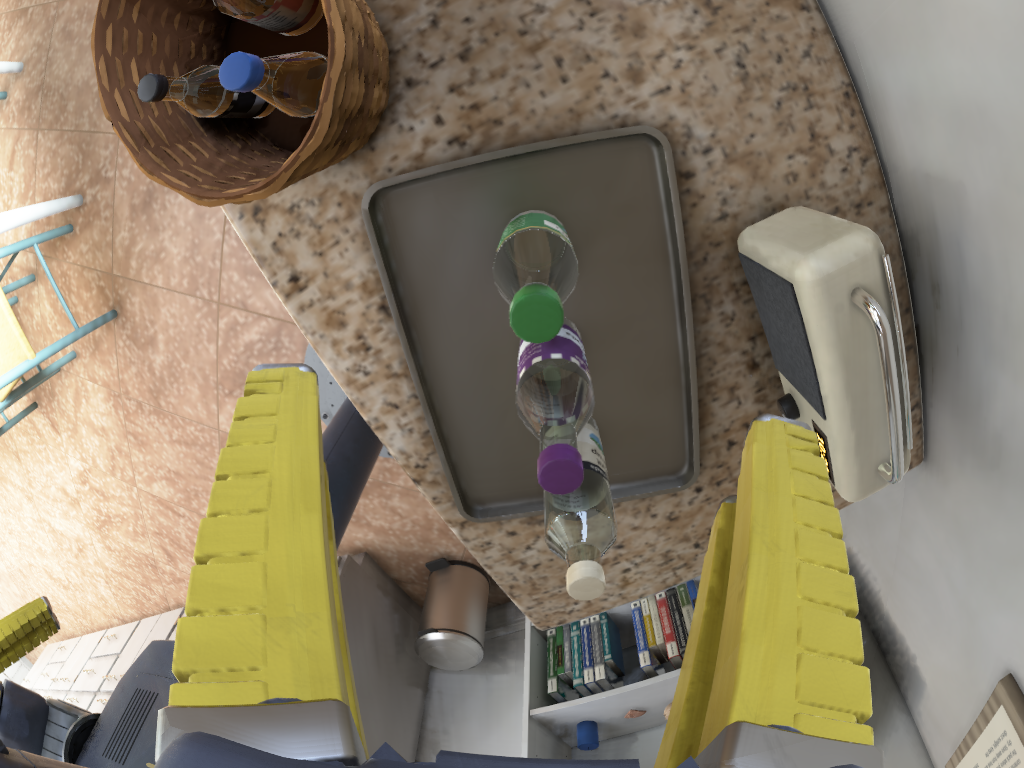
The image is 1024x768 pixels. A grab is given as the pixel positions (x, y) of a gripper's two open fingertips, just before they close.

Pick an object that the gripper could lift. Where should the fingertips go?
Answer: [[551, 561], [614, 554]]

